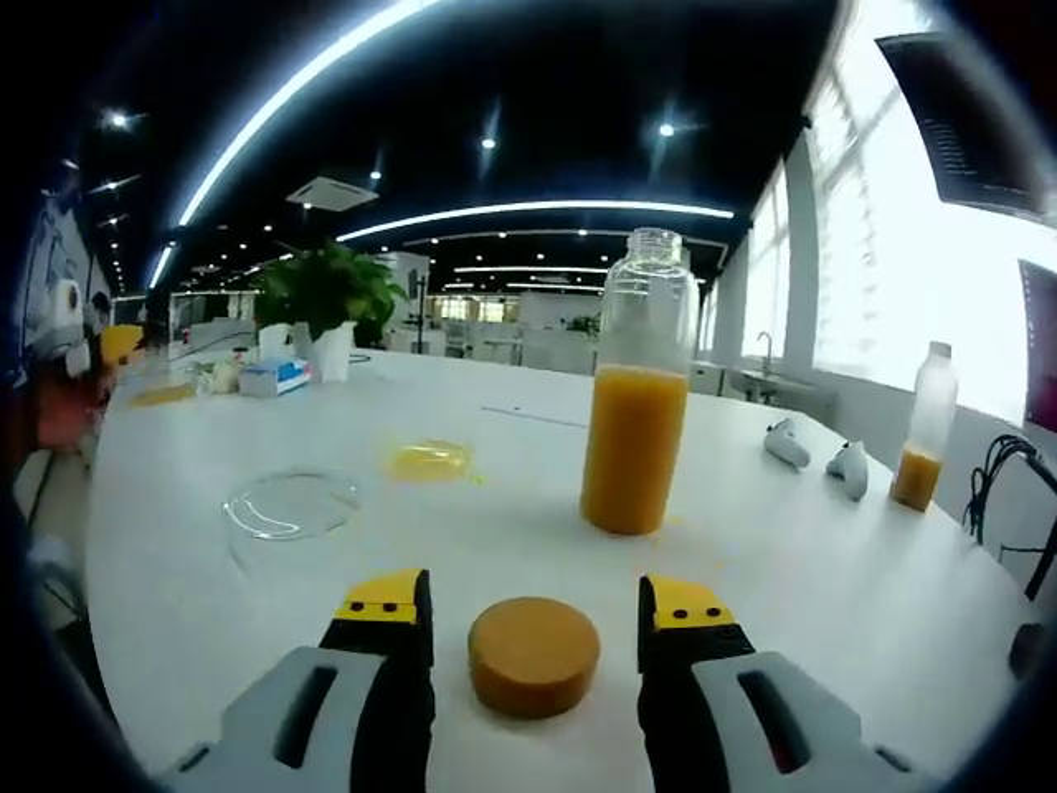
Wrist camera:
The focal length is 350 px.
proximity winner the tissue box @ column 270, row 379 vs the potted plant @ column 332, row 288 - The tissue box.
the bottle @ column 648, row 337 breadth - 0.061 m.
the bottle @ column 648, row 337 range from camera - 0.206 m.
